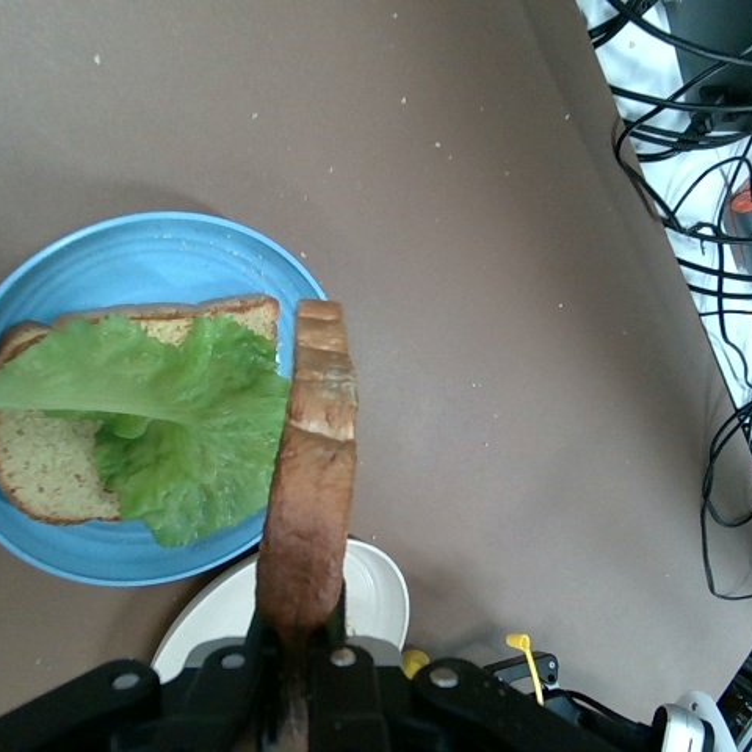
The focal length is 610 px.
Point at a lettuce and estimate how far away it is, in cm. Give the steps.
Pixel: (190, 414)
Opposite edges: (99, 469), (211, 318)
Apparent span = √((211 - 99)² + (469 - 318)²) = 188 px
Real span ≈ 9.3 cm
Depth = focal length × real span / apparent span = 610 × 9.3 / 188 = 30.2 cm
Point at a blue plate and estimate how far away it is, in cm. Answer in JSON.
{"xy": [163, 257], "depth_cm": 30.0}
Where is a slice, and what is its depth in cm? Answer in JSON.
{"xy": [41, 458], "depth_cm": 28.2}
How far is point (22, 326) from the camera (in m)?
0.266
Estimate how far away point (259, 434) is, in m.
0.314
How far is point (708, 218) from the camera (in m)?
0.545
